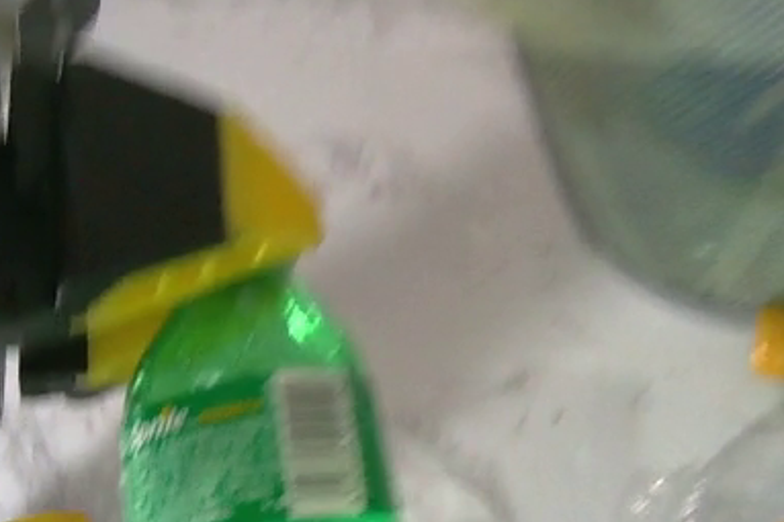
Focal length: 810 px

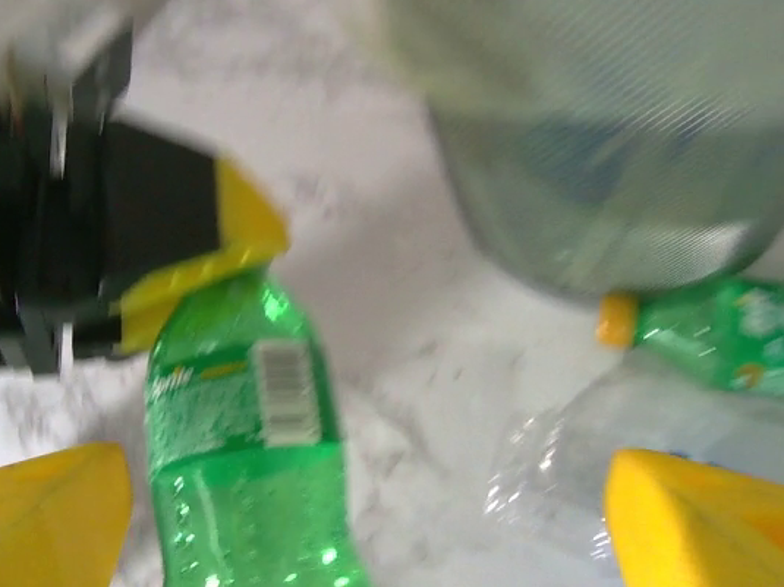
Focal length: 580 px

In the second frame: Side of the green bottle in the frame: left.
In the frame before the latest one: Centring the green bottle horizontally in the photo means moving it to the right.
